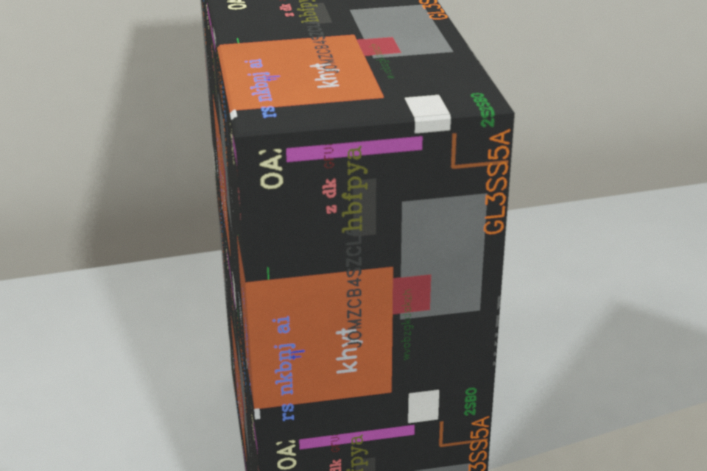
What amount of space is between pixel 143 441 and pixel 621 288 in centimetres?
24.6

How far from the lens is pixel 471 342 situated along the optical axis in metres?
0.308

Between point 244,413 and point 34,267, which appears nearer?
point 244,413

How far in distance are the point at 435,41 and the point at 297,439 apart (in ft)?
0.385

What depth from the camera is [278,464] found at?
0.319 metres

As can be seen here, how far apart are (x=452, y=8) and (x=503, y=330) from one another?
7.03 inches

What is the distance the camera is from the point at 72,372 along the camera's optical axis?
50.6 cm

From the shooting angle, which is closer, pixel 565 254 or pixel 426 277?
pixel 426 277

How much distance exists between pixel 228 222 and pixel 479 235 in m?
0.098

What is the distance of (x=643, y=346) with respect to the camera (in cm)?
51.8

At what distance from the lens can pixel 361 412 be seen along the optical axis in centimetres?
31.5

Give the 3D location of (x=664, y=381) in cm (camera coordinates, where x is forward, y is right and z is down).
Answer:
(49.7, 13.8, 6.5)

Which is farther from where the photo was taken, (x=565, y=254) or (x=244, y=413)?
(x=565, y=254)

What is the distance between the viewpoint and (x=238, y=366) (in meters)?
0.406

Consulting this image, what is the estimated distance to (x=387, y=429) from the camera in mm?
320

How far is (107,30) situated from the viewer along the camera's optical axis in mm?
557

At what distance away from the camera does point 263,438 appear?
0.313 m

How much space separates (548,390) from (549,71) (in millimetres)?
213

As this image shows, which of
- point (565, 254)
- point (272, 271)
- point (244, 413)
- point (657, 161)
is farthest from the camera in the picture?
point (657, 161)

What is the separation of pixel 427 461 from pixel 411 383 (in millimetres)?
31

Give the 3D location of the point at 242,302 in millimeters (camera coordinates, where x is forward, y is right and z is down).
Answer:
(313, -31, 19)

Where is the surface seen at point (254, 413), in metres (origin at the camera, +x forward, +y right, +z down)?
(0.310, -0.027, 0.049)

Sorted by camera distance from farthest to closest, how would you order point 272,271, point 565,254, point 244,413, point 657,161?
point 657,161
point 565,254
point 244,413
point 272,271
